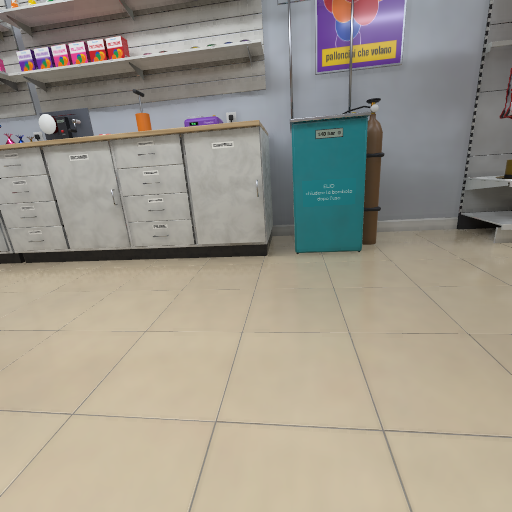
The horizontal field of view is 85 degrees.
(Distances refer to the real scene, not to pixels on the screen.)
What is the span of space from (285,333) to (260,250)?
100.3cm

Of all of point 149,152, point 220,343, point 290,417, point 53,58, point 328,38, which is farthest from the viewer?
point 53,58

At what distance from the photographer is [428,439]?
62.2cm

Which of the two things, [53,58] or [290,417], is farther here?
[53,58]

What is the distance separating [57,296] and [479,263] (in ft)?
7.85

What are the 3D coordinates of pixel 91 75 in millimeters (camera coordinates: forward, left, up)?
(2300, 1360, 1492)

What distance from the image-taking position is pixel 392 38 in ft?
6.61

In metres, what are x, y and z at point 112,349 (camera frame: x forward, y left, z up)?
(1.035, 0.534, -0.348)

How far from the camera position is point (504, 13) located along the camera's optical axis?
1.88m

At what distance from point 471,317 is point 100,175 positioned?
7.268ft

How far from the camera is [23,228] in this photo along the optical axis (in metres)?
2.10

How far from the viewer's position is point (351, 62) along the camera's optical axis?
6.726ft

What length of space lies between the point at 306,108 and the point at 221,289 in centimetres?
165.6

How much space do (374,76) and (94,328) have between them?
2.48 meters

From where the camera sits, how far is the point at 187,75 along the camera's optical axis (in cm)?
224.3

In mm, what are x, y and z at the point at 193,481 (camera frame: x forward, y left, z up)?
(571, 128, -463)

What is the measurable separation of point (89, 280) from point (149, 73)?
5.681ft

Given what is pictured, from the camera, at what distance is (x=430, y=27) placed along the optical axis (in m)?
1.98

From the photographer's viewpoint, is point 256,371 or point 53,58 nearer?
point 256,371

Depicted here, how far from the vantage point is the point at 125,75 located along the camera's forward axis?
2299mm

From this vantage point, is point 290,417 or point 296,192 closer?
point 290,417

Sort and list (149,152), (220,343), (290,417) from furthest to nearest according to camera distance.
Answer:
(149,152) → (220,343) → (290,417)

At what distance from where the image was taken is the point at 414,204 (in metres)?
2.35
